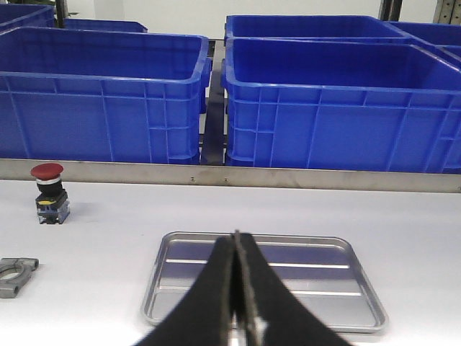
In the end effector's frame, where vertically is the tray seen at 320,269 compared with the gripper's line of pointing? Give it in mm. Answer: Jog 190 millimetres down.
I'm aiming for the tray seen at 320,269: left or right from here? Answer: Right.
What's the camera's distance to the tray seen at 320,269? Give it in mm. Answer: Approximately 417 millimetres.
